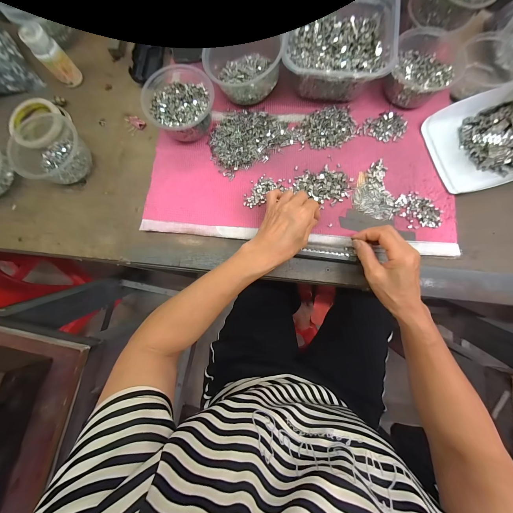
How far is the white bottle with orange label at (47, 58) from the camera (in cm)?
40.3
